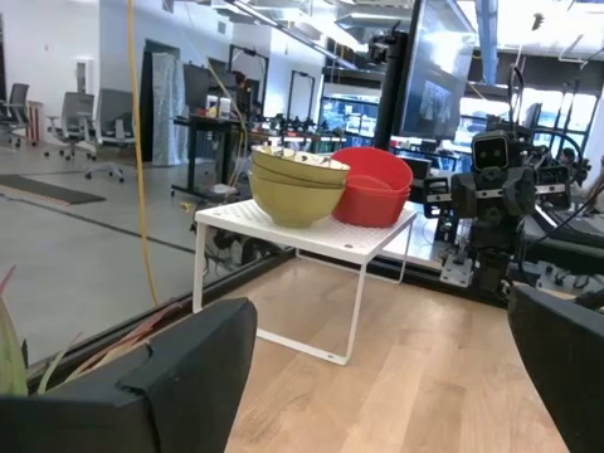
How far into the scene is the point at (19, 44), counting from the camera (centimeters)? 454.6 cm
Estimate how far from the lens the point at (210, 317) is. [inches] 3.5 in
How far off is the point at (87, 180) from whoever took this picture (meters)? 4.370 m
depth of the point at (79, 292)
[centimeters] 221.2 cm
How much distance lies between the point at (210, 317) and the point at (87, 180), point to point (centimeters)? 481.6 cm
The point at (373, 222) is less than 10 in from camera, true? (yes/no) no
